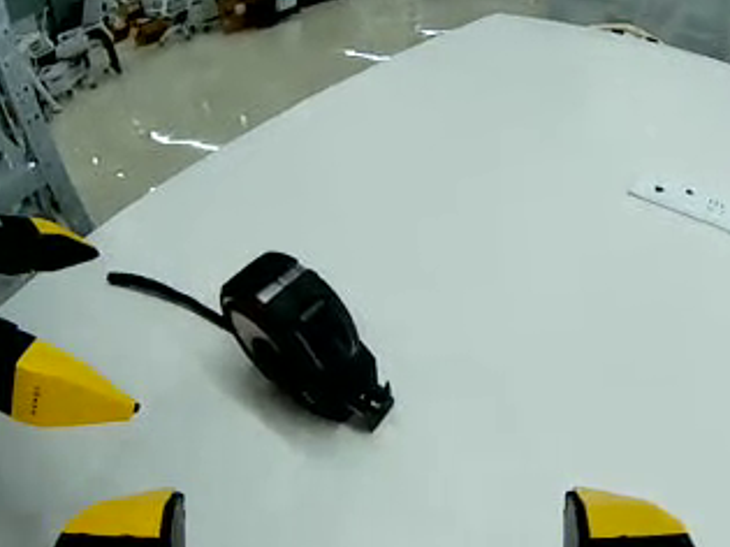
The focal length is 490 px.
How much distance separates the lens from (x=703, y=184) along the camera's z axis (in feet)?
1.36

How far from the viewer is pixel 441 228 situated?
0.41 meters

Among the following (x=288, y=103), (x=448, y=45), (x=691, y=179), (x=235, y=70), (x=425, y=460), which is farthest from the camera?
(x=235, y=70)

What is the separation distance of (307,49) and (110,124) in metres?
1.55

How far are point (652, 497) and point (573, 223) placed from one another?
242 mm

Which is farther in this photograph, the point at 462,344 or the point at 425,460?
the point at 462,344

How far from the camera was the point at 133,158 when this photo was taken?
2.48 m

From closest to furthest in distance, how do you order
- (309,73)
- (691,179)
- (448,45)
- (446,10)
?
(691,179)
(448,45)
(309,73)
(446,10)

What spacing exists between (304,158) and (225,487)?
367mm

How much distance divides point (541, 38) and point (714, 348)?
72.7cm

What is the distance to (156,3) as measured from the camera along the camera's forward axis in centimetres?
437.7

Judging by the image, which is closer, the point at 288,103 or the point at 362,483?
the point at 362,483

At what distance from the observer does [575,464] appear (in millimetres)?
239

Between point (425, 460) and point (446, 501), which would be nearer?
point (446, 501)

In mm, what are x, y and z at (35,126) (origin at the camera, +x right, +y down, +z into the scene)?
(-607, -267, 728)

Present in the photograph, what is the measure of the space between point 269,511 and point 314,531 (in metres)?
0.03

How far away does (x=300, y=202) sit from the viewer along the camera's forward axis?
18.12 inches

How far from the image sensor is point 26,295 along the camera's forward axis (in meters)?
0.41

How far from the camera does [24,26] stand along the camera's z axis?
402.0cm

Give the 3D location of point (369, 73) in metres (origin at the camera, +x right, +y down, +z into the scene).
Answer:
(0.006, -0.310, 0.716)

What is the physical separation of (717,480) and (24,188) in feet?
3.42

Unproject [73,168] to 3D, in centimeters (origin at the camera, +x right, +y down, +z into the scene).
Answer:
(-176.9, -62.8, 255.0)

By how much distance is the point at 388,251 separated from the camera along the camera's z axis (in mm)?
393
